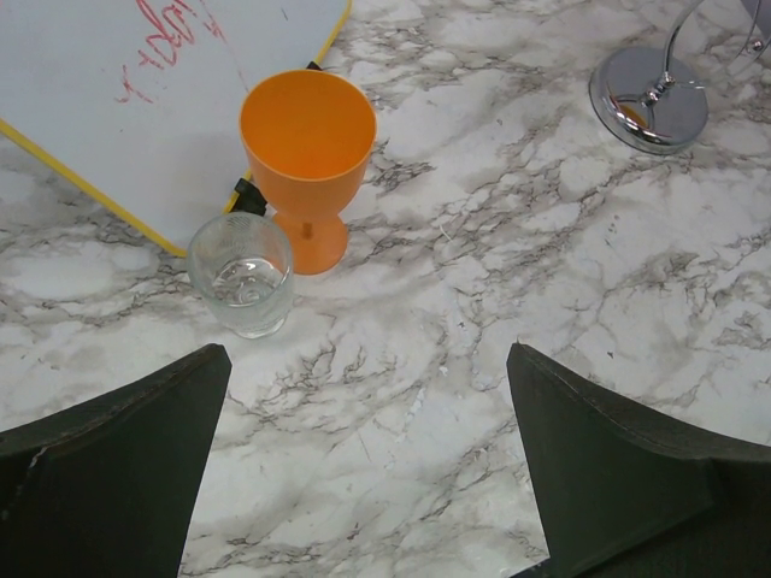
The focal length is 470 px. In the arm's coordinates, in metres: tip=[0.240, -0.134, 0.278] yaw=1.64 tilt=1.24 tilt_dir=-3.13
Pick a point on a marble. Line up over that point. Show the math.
Marble: at (368, 456)
Where the gripper would land: (324, 429)
Error right in the picture ≈ 0.038 m
Error up in the picture ≈ -0.022 m
Picture right, in the arm's axes = (cos(yaw), sin(yaw)) = (cos(1.64), sin(1.64)) = (-0.069, 0.998)
Picture up, in the arm's axes = (-sin(yaw), cos(yaw)) = (-0.998, -0.069)
Move = error right × picture right + error up × picture up = 0.038 × (-0.069, 0.998) + (-0.022) × (-0.998, -0.069) = (0.019, 0.039) m
Target = tip + move = (0.240, -0.134) + (0.019, 0.039) = (0.259, -0.095) m
Length of the move = √(0.019² + 0.039²) = 0.043 m
Lined up before the move (within 0.02 m)? 0.043 ≥ 0.02, so no
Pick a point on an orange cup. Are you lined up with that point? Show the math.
Orange cup: at (309, 125)
Where the gripper would land: (324, 429)
Error right in the picture ≈ -0.027 m
Error up in the picture ≈ 0.197 m
Picture right, in the arm's axes = (cos(yaw), sin(yaw)) = (cos(1.64), sin(1.64)) = (-0.069, 0.998)
Picture up, in the arm's axes = (-sin(yaw), cos(yaw)) = (-0.998, -0.069)
Move = error right × picture right + error up × picture up = -0.027 × (-0.069, 0.998) + 0.197 × (-0.998, -0.069) = (-0.195, -0.041) m
Target = tip + move = (0.240, -0.134) + (-0.195, -0.041) = (0.045, -0.175) m
Length of the move = √((-0.195)² + (-0.041)²) = 0.199 m
Lined up (within 0.02 m)? 0.199 ≥ 0.02, so no
